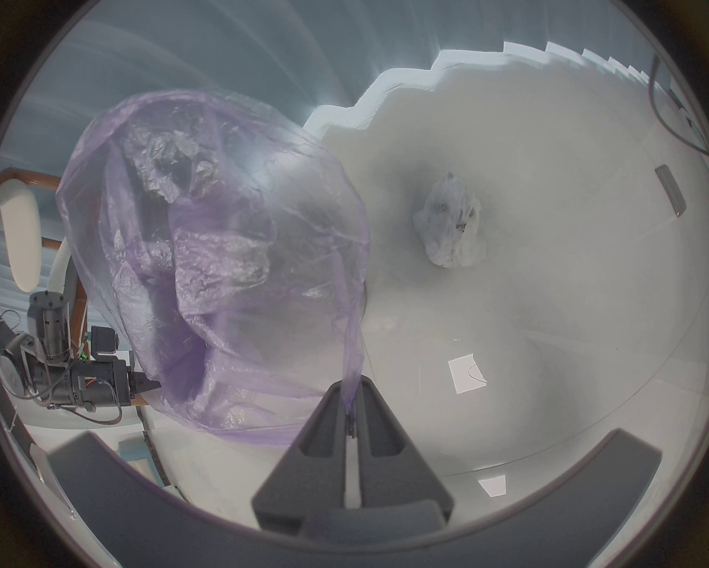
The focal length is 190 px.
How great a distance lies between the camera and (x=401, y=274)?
0.943 feet

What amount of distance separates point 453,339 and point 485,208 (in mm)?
203

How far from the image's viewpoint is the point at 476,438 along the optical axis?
0.651 ft

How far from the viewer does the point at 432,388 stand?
0.782 feet

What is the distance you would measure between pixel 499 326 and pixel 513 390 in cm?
9.5

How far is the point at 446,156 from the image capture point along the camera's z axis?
27.7 cm

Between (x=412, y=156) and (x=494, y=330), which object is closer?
(x=494, y=330)

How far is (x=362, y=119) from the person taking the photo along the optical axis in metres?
0.356

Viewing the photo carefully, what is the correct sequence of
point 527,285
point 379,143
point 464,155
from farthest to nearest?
point 379,143 → point 464,155 → point 527,285

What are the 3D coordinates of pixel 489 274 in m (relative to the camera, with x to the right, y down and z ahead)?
(0.189, -0.014, 0.233)

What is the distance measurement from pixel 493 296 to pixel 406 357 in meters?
0.151

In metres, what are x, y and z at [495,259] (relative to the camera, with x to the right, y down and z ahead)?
(0.202, -0.036, 0.231)

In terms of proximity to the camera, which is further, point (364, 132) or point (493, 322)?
point (364, 132)

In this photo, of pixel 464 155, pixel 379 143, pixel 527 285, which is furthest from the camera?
pixel 379 143

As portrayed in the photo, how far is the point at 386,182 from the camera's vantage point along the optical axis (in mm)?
314

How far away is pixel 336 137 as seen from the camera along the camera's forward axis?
371 millimetres

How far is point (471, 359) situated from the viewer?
0.226 m

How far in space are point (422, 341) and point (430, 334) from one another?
14 millimetres

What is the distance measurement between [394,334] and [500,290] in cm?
16.6

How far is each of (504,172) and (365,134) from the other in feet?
0.940

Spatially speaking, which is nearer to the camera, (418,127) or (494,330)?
(494,330)

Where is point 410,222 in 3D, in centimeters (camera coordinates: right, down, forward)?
(9.1, -10.1, 29.4)

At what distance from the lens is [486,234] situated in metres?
0.241
